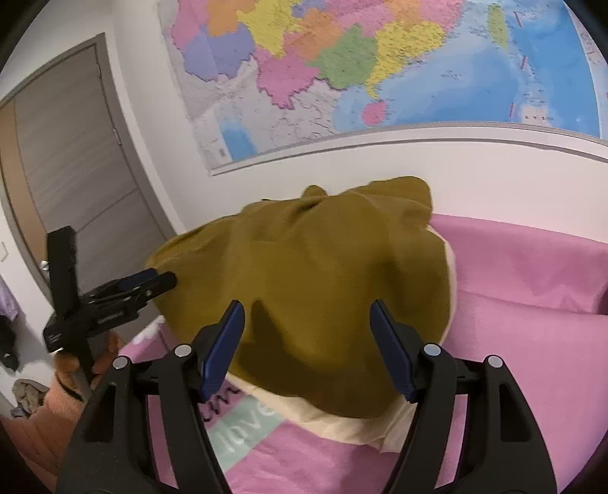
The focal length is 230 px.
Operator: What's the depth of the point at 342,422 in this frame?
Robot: 11.6 cm
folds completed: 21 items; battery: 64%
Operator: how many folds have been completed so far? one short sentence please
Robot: 21 items have been folded so far.
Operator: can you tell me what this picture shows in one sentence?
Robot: a brownish-olive cloth item with a pale underside is held up between dark gripper jaws over a pink fabric surface, with a colourful map on the white wall, a grey door to the left and a hand holding another black gripper.
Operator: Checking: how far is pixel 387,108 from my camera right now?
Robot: 21.8 cm
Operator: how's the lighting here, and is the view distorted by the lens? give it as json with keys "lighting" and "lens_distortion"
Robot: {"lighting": "bright indoor", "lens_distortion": true}
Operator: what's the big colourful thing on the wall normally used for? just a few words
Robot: finding places and regions
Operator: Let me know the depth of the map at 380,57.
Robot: 18.0 cm
